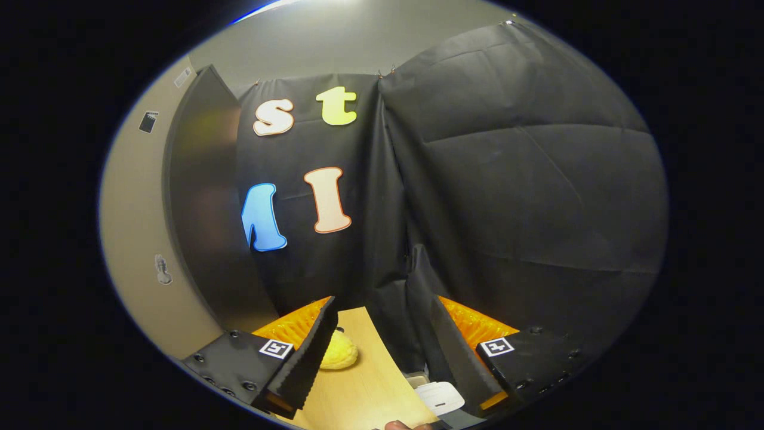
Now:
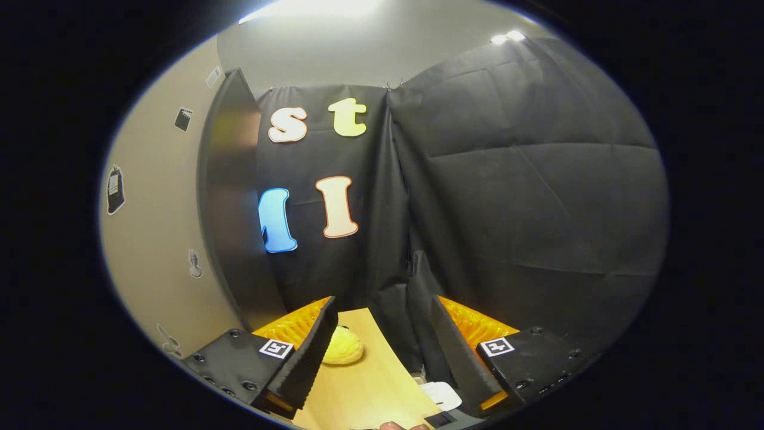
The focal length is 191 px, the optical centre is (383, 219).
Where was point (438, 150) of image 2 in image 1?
[434, 134]
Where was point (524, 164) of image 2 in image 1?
[531, 146]
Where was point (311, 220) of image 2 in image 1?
[301, 215]
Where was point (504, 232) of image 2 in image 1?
[510, 223]
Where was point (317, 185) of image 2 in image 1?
[306, 178]
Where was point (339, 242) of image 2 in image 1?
[332, 237]
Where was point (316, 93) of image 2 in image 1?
[303, 84]
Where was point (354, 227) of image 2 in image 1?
[347, 221]
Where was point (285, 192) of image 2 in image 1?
[272, 187]
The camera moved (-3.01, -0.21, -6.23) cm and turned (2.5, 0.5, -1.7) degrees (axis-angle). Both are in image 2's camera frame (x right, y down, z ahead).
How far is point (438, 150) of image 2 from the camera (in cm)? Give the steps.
Match in image 1: (434, 134)
Lens distortion: too large to triangulate
Estimated depth ~ 63.1 cm
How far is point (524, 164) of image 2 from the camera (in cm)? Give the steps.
Match in image 1: (531, 146)
Lens distortion: too large to triangulate
Estimated depth ~ 38.2 cm
